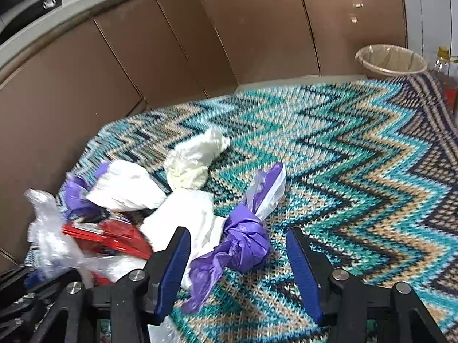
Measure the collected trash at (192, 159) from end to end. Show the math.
Actual size: about 7.1 cm
Edge pixels: (173, 189), (213, 127)
Size in pixels = sqrt((213 - 173)^2 + (189 - 127)^2) = 74 px
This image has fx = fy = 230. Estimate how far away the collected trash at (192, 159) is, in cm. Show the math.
Depth = focal length * actual size / size in pixels = 230 * 7.1 / 74 = 22.1 cm
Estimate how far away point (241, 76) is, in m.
1.117
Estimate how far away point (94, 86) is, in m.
0.451
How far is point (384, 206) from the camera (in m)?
0.132
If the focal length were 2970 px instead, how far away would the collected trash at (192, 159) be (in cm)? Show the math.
Depth = focal length * actual size / size in pixels = 2970 * 7.1 / 74 = 285.0 cm
